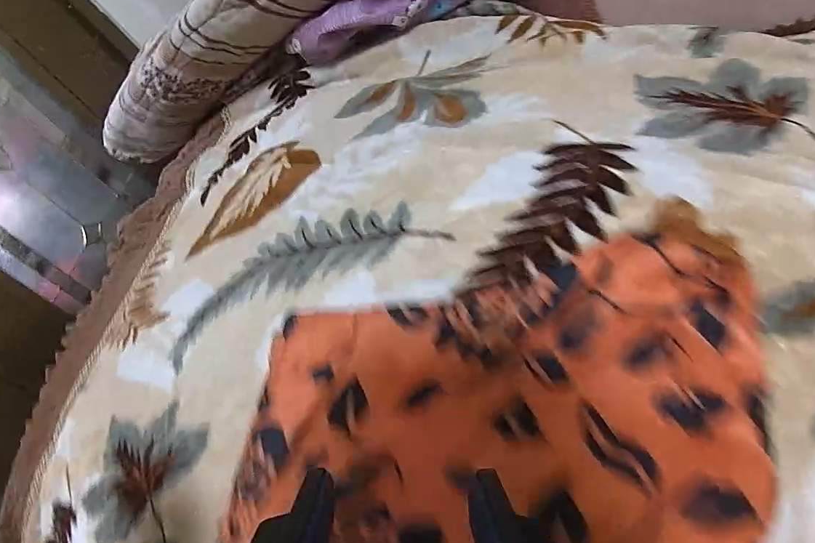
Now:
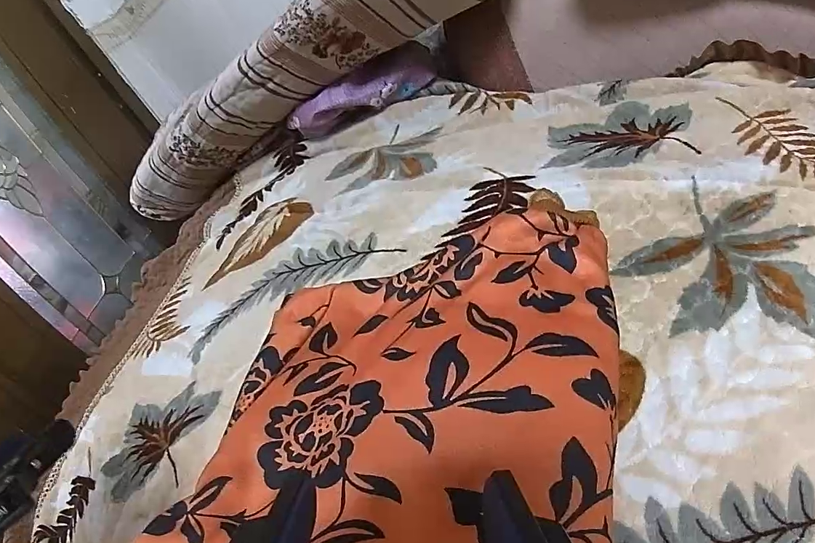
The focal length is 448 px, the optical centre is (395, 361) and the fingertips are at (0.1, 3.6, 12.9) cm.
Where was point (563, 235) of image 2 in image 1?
[708, 285]
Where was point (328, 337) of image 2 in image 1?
[355, 402]
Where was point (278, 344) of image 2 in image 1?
[283, 411]
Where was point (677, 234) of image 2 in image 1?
out of view
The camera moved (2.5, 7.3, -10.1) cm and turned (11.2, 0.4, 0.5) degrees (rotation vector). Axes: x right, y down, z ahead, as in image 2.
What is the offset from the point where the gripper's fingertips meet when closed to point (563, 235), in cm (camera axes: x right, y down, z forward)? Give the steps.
In image 1: (708, 285)
Lens distortion: too large to triangulate
Depth by eye ≈ 24.8 cm
Right of the camera ≈ 10.0 cm
Down from the camera ≈ -7.6 cm
From the fingertips = (right, down, depth) - fingertips = (10.0, -7.6, 24.8) - (0.1, 3.6, 12.9) = (9.9, -11.2, 11.9) cm
Would closing now pinch that exact spot? no
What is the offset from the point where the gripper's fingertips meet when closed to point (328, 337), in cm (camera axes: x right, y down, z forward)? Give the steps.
In image 1: (355, 402)
Lens distortion: small
Corrected for the turn = (355, 402) rotated by (-11.2, -0.4, -0.5) degrees = (351, 494)
Parallax in y = 494 - 337 = 157 px
Pixels from centre = 494 - 361 = 133 px
Depth = (focal length * move down - pixels from centre * move ahead) / parallax = (448 * 7.3 - 133 * (-10.1)) / 157 = (3270.4 - (-1343.3)) / 157 = 4613.7 / 157 = 29.4 cm
Right of the camera = (x - centre x) * depth / focal length = (328 - 395) * 29.4 / 448 = -4.4 cm
Down from the camera = (y - centre y) * depth / focal length = (337 - 361) * 29.4 / 448 = -1.6 cm
From the fingertips = (right, down, depth) - fingertips = (-4.4, -1.6, 29.4) - (0.1, 3.6, 12.9) = (-4.5, -5.2, 16.5) cm
Would closing now pinch that exact spot? no
